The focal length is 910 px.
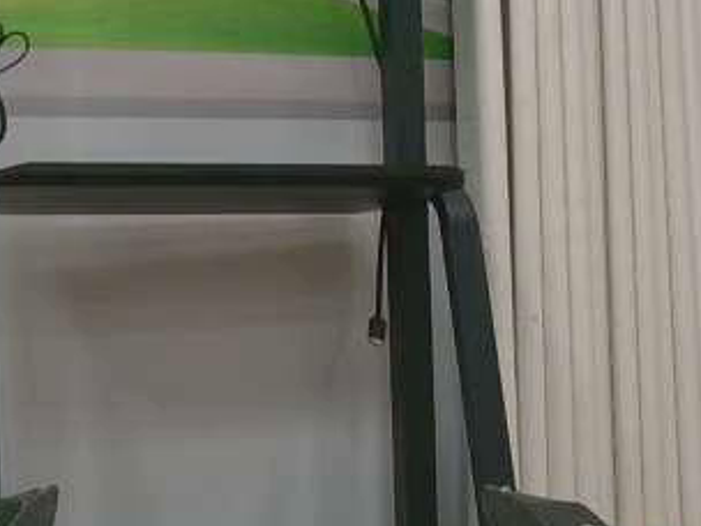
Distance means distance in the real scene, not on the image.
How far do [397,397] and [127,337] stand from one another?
0.343 m

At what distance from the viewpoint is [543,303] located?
3.750 feet

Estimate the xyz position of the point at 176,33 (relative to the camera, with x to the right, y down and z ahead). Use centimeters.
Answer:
(-22.2, -29.1, 114.0)

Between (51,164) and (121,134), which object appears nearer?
(51,164)

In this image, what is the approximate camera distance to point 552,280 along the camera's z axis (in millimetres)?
1148

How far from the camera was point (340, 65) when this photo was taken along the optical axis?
121.6 centimetres

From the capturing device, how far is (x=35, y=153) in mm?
1075

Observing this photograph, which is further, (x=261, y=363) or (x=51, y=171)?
(x=261, y=363)

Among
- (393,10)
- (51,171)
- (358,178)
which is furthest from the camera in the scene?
(393,10)

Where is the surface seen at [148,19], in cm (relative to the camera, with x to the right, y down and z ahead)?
(-25.5, -30.7, 112.8)

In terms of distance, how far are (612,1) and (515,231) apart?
326 mm

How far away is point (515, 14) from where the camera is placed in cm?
116.2

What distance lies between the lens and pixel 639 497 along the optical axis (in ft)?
3.880

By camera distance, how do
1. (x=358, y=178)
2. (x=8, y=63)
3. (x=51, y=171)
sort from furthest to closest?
(x=8, y=63), (x=358, y=178), (x=51, y=171)

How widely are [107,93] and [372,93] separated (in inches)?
13.89

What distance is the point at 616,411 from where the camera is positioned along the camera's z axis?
3.872 ft

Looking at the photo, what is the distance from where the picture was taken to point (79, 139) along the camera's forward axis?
1093 millimetres

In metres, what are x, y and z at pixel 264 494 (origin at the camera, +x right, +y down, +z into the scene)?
(-0.114, 0.303, 1.164)

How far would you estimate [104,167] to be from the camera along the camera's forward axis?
81.2 cm

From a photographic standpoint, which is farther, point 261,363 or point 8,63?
point 261,363

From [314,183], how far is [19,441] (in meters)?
0.497

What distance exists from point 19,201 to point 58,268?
194mm

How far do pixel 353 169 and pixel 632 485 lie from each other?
0.578 meters
